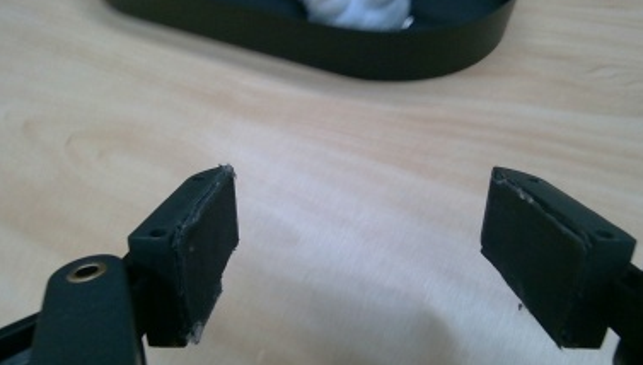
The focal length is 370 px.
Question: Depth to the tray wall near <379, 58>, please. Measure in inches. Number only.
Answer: 7.1

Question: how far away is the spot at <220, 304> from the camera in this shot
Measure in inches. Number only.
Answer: 5.0

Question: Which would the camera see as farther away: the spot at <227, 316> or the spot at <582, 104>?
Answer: spot at <582, 104>

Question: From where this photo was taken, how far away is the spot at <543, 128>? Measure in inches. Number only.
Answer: 6.6

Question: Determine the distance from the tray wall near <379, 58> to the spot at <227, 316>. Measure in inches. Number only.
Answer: 5.2

